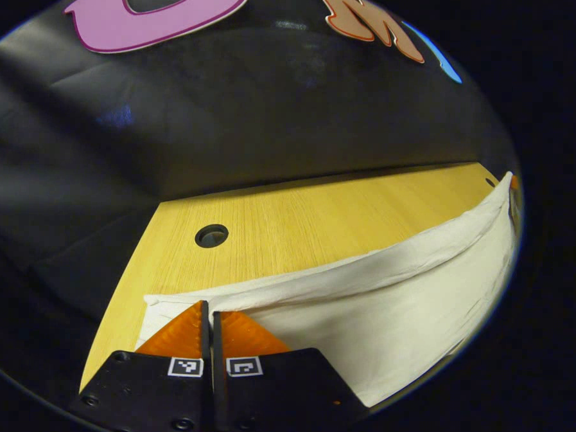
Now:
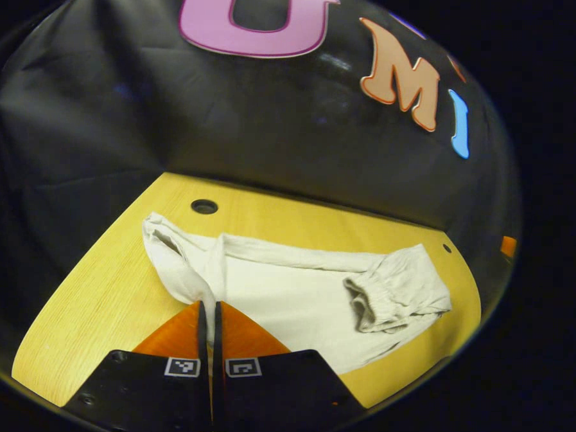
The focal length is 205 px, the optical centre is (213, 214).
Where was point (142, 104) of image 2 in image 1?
[117, 151]
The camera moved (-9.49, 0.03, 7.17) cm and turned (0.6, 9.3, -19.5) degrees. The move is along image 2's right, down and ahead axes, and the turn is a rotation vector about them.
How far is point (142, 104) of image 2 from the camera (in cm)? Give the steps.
Match in image 1: (117, 151)
Lens distortion: too large to triangulate
Depth ≈ 36.5 cm
